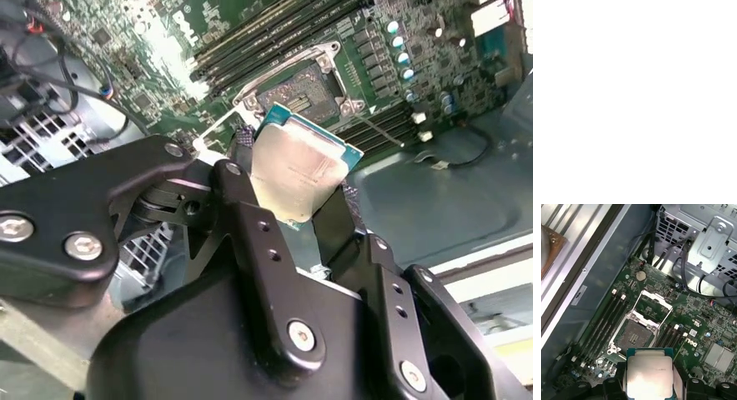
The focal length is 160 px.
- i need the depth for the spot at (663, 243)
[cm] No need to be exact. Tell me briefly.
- The spot at (663, 243) lies at roughly 35 cm from the camera.
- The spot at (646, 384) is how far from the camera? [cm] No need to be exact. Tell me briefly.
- The spot at (646, 384) lies at roughly 15 cm from the camera.
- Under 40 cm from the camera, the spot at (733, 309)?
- Yes.
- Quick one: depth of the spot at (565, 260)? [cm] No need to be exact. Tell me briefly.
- The estimated depth of the spot at (565, 260) from the camera is 36 cm.
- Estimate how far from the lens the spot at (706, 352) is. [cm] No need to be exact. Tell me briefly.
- The distance from the camera to the spot at (706, 352) is 31 cm.
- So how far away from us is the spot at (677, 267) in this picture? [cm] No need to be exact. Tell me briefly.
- The depth of the spot at (677, 267) is 34 cm.
